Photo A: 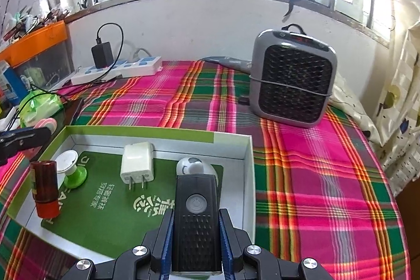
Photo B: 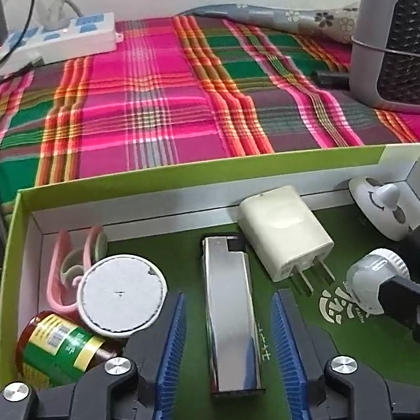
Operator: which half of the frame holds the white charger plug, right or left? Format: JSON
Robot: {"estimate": "right"}
